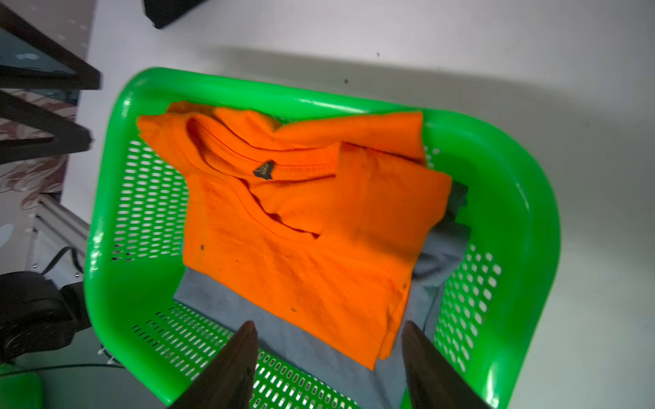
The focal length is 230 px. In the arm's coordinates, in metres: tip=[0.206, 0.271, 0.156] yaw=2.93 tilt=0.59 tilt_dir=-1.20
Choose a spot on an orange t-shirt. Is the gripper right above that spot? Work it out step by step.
Orange t-shirt: pixel (310, 239)
Where the gripper would land: (367, 275)
Gap right in the image ≈ -0.045 m
Gap up in the image ≈ 0.025 m
Image right, in the arm's axes = (cos(yaw), sin(yaw)) = (cos(2.93), sin(2.93)) = (-0.978, 0.210)
Image up, in the arm's axes = (-sin(yaw), cos(yaw)) = (-0.210, -0.978)
Move = gap right × image right + gap up × image up = -0.045 × (-0.978, 0.210) + 0.025 × (-0.210, -0.978) = (0.039, -0.034) m
Goal = tip + move = (0.206, 0.271) + (0.039, -0.034) = (0.245, 0.237) m
Length of the move = √(0.039² + (-0.034)²) = 0.052 m
Lined up (within 0.02 m)? 0.052 ≥ 0.02, so no
